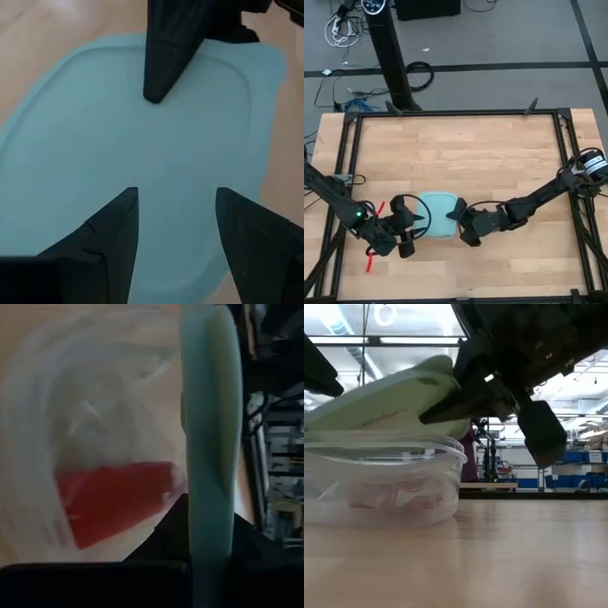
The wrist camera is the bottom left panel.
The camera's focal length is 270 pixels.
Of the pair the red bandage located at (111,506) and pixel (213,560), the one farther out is the red bandage located at (111,506).
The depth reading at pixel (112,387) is 21.3 cm.
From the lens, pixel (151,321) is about 25.8 cm away.
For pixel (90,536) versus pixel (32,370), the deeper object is pixel (90,536).
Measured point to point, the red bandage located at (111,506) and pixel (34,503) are 5.0 cm apart.
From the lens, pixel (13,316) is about 14.8 cm away.
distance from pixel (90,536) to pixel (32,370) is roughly 10.7 cm
